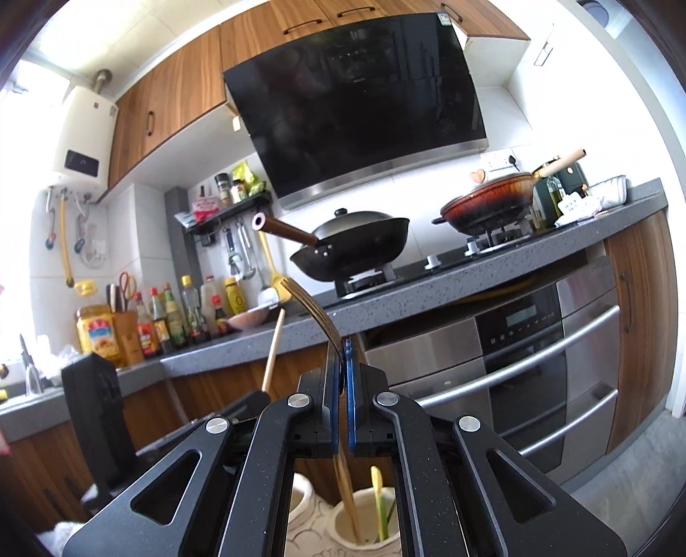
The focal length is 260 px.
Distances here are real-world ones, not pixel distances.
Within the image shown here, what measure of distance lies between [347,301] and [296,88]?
0.780 metres

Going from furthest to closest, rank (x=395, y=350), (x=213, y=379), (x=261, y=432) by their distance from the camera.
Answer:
1. (x=213, y=379)
2. (x=395, y=350)
3. (x=261, y=432)

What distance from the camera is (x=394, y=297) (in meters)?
0.404

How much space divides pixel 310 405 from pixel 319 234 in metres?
0.564

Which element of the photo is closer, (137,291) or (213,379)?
(213,379)

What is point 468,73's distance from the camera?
0.693 metres

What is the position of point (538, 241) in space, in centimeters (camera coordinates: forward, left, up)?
(37.2, -34.7, 7.5)

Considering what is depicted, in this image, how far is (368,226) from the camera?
61.8cm

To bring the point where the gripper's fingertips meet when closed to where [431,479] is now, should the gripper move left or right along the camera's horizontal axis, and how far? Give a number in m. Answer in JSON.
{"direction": "right", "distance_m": 0.019}

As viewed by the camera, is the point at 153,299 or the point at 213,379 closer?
the point at 213,379

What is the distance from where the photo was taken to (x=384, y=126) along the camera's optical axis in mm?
844

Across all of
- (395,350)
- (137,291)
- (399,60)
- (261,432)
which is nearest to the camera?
(261,432)

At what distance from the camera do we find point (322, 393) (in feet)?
0.289

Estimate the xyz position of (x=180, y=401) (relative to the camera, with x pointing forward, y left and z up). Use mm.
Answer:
(507, 396, -288)

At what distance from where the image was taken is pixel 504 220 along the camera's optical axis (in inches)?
23.85

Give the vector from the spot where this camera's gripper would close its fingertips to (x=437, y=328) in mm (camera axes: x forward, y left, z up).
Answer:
(298, -159, -41)

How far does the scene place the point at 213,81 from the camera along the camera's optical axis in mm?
679

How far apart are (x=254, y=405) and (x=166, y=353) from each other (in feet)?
2.546

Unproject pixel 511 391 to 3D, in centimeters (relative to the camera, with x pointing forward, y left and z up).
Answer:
(40.3, -32.4, -21.0)

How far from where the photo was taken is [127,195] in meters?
0.841

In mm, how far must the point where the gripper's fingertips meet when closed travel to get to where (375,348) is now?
323

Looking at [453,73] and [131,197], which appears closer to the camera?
[453,73]

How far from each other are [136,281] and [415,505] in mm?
1153

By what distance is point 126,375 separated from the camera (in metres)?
0.372

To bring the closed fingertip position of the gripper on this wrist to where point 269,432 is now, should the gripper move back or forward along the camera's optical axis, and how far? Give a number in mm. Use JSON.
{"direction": "back", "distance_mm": 66}

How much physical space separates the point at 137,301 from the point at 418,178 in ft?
3.855

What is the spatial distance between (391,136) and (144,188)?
110.3cm
